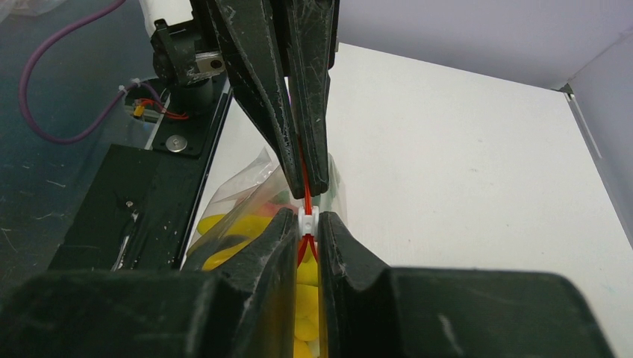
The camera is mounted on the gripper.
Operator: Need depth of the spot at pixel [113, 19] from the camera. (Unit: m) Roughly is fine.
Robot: 0.58
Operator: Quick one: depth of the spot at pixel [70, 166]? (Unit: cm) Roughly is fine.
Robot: 43
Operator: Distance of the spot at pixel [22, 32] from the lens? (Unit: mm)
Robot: 520
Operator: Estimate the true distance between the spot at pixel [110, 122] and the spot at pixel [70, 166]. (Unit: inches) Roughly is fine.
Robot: 3
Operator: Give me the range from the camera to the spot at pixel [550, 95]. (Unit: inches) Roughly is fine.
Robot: 28
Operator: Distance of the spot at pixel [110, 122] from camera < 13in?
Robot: No.
